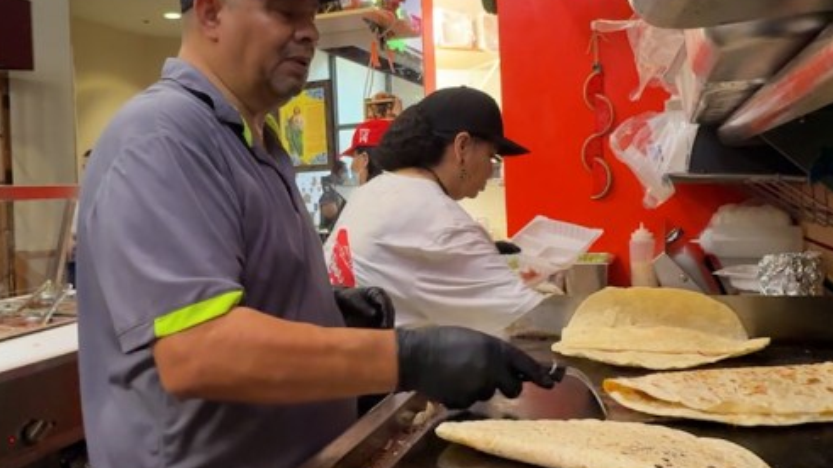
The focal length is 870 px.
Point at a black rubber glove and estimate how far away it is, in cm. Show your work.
Location: (464, 365)
Edge pixels: (397, 358), (553, 378)
Apparent size = sqrt((553 - 397)^2 + (378 - 358)^2) = 157 px
Actual size ≈ 16.9 cm
Depth = focal length * actual size / apparent size = 870 * 16.9 / 157 = 93.6 cm
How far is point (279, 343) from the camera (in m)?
0.84
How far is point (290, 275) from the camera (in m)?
1.01
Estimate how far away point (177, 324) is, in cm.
83.7
